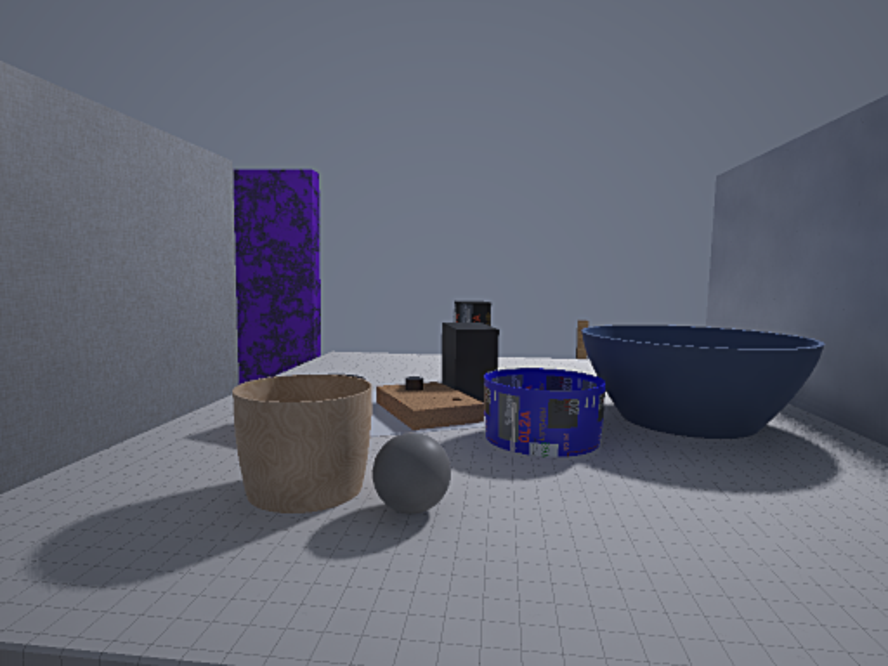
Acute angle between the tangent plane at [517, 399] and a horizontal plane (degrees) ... 90
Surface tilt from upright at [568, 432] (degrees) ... 3
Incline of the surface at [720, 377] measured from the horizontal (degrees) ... 68
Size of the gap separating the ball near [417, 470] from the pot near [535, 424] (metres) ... 0.127
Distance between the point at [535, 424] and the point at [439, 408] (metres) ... 0.130
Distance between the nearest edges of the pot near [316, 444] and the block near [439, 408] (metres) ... 0.128
